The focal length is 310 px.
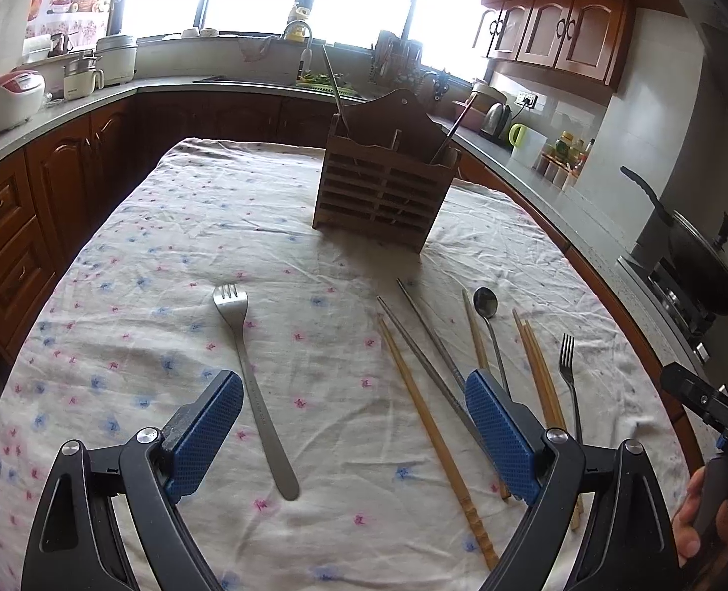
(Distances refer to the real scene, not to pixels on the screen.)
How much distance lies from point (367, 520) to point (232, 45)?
2.02m

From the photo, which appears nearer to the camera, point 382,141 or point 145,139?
point 382,141

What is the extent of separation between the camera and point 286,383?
0.21 meters

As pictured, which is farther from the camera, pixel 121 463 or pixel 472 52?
pixel 472 52

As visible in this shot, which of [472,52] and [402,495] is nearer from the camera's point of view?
[402,495]

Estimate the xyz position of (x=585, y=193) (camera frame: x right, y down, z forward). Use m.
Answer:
(0.769, -0.344, 0.817)

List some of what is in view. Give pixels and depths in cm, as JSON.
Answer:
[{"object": "short-tined fork", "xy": [254, 386], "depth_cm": 19.7}]

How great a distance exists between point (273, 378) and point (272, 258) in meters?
0.14

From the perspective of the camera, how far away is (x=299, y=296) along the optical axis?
0.27 m

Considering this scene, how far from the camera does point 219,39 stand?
3.787ft

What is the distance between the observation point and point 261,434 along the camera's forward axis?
17.3cm

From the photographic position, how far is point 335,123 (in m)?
0.29

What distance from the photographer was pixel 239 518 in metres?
0.13

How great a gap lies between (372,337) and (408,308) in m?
0.06

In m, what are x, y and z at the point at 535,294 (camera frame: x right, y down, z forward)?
(0.247, 0.000, 0.396)

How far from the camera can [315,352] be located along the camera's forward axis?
233mm

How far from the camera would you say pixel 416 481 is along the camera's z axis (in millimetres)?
175

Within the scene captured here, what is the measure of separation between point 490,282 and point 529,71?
1448 millimetres
